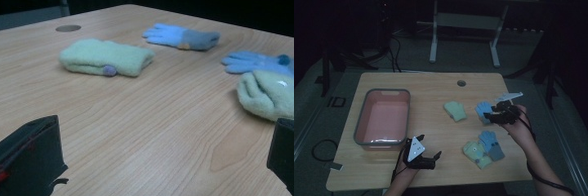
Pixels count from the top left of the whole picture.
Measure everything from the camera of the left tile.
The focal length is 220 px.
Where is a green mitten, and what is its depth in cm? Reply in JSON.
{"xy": [104, 57], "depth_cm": 27.3}
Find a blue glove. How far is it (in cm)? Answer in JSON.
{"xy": [183, 36], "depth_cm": 36.0}
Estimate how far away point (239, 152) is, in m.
0.175
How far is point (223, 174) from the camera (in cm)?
15.8
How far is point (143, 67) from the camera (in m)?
0.281
